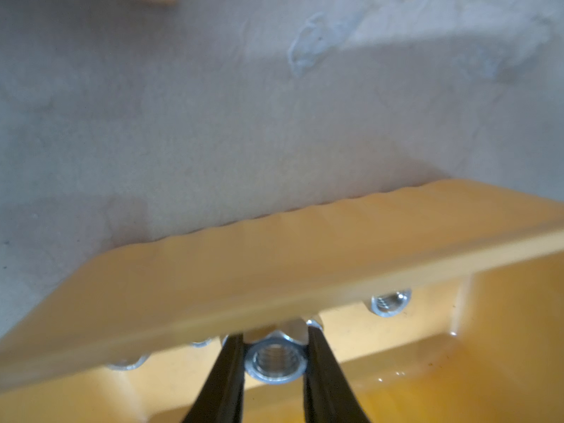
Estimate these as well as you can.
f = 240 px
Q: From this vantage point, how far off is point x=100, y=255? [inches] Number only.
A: 3.9
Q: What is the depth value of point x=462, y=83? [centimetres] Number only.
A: 10.2
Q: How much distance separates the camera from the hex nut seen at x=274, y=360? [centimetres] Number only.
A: 8.6
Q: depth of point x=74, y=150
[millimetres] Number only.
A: 85
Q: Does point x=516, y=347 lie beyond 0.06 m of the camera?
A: yes
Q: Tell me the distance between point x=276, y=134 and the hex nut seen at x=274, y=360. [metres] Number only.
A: 0.080
